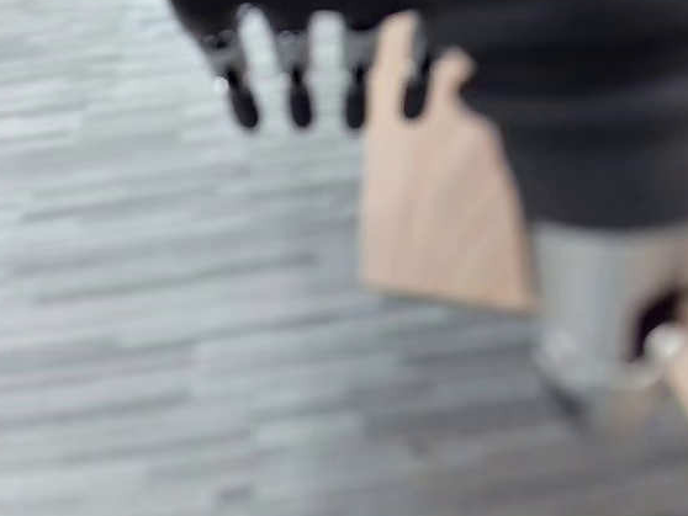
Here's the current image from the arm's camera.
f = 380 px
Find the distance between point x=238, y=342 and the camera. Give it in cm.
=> 51.8 cm
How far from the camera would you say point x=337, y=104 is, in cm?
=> 92.4 cm
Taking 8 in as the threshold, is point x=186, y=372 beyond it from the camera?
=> yes
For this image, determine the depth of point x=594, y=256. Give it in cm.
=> 11.4 cm
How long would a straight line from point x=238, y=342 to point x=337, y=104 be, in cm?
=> 64.1 cm
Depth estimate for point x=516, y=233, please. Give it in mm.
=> 424 mm
